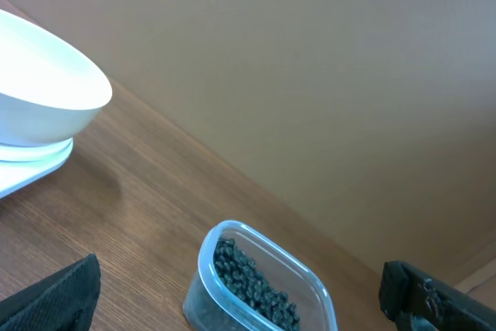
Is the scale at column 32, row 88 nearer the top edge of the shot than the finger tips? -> Yes.
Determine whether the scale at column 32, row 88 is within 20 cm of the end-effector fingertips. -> No.
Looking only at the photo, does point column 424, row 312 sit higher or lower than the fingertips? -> Lower.
